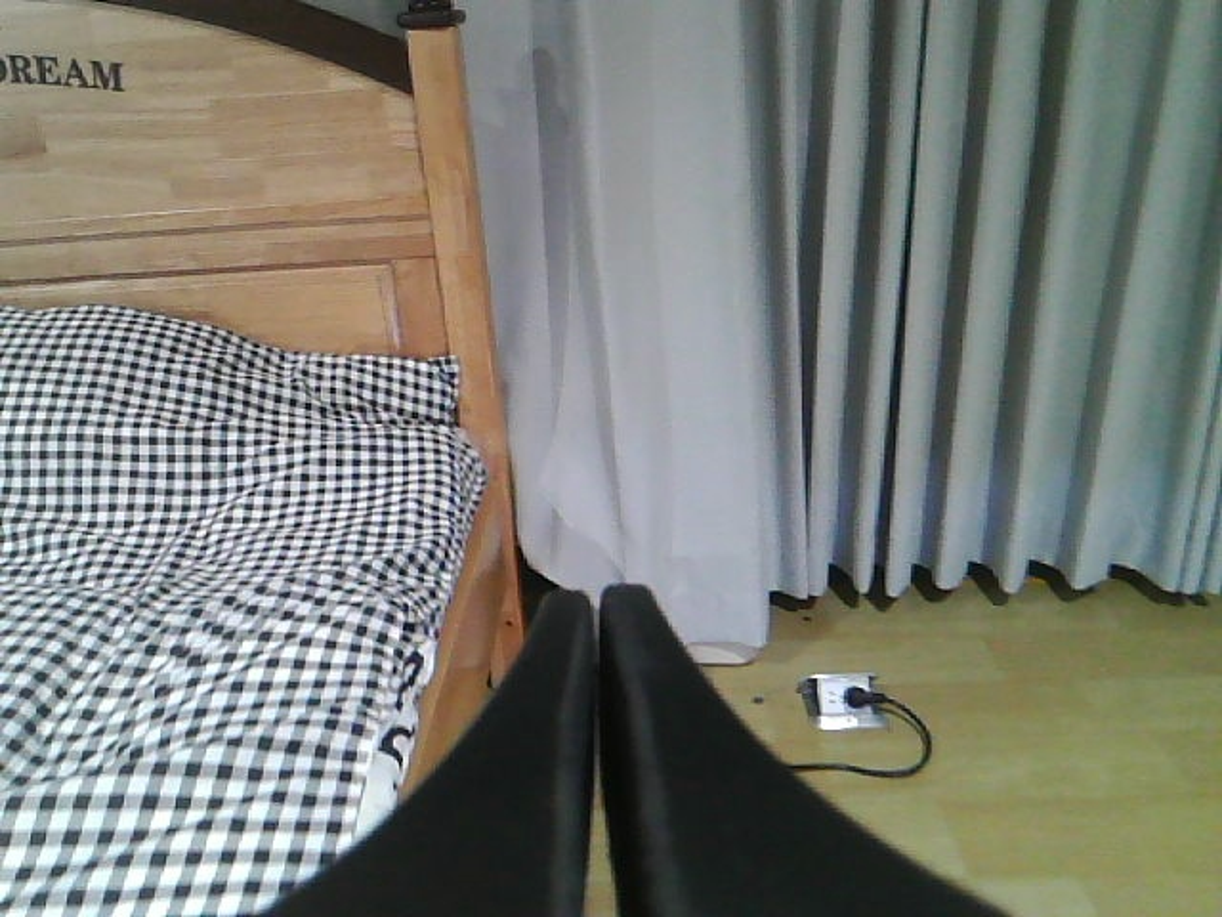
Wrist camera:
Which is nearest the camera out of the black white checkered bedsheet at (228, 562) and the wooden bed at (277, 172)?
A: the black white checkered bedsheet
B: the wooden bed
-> A
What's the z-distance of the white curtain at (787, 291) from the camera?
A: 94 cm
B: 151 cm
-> B
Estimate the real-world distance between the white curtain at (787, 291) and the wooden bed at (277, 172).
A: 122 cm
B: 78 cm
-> B
